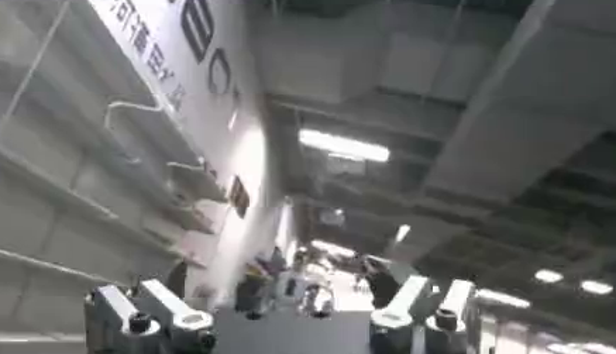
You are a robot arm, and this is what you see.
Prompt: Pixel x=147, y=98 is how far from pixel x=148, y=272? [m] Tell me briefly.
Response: 2.07 m

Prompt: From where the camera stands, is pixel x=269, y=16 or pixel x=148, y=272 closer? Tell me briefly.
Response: Pixel x=148, y=272 is the nearer one.

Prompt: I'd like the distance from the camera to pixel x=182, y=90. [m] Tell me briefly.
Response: Depth: 4.00 m.

